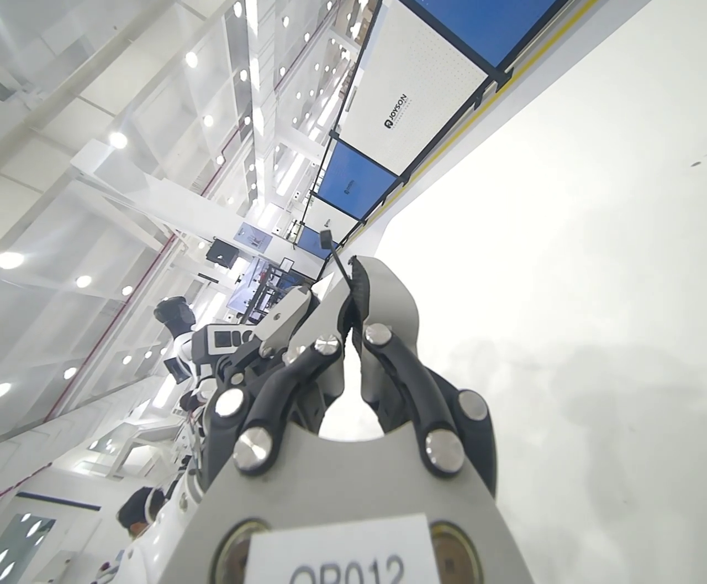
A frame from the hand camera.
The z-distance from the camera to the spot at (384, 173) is 3.01 m.
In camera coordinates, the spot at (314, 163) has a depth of 5.77 m.
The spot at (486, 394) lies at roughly 0.20 m from the camera.
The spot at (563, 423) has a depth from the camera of 0.15 m.
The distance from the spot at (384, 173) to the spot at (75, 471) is 6.91 m.
